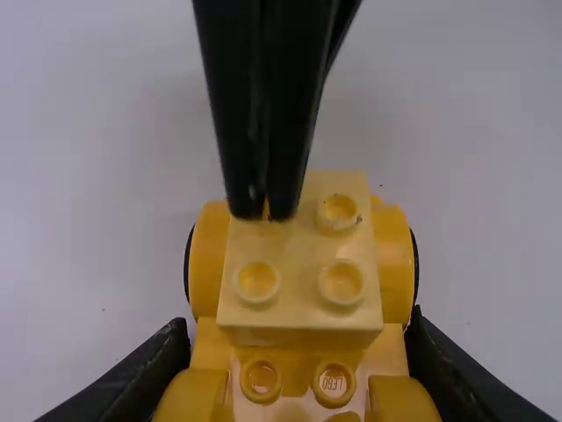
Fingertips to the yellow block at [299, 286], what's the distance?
Approx. 3.2 cm
